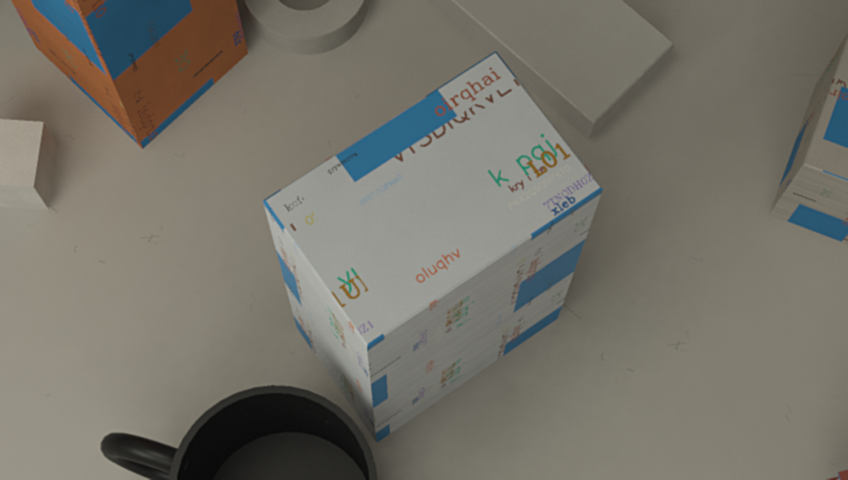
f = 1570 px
camera-to-box seen at (433,243) distance: 52.9 cm
estimated depth of the mug seen at (255,442): 67.8 cm
the surface at (617,21) camera distance: 72.1 cm
the surface at (183,60) z-depth: 68.7 cm
further back: the surface at (525,10) or the surface at (209,415): the surface at (525,10)
